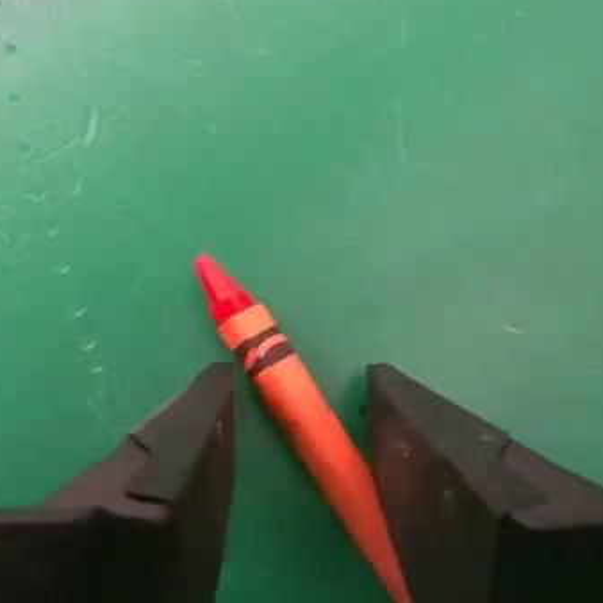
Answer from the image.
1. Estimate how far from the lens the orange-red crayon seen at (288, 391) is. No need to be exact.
about 0.10 m
